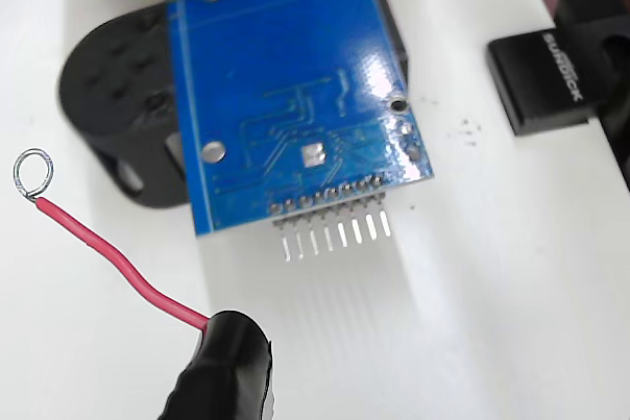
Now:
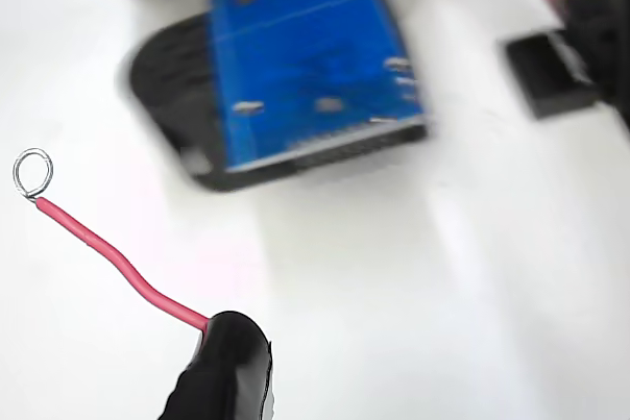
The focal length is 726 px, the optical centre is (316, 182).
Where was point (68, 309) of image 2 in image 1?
out of view
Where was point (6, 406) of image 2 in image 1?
out of view
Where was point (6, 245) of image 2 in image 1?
out of view
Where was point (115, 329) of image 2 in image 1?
[53, 371]
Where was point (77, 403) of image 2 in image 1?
out of view
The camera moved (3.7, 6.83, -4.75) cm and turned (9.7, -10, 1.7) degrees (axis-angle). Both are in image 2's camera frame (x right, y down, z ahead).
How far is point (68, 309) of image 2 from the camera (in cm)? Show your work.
Same point in image 1: out of view, so can't triangulate
Depth ~ 36.5 cm
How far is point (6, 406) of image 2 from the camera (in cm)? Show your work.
Same point in image 1: out of view, so can't triangulate
Depth ~ 33.9 cm
